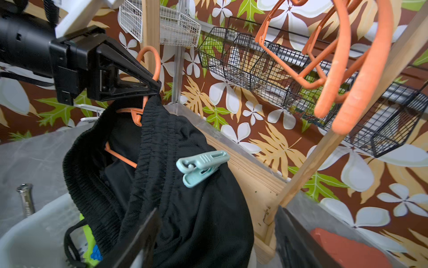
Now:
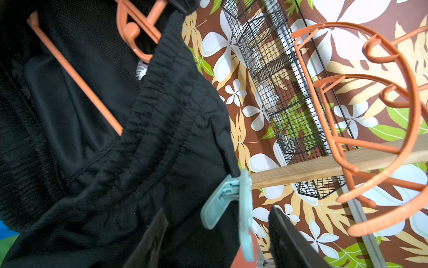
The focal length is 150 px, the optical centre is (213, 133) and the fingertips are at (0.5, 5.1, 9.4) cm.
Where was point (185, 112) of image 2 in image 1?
[168, 136]
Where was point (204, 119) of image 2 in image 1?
[180, 134]
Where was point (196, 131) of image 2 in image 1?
[179, 143]
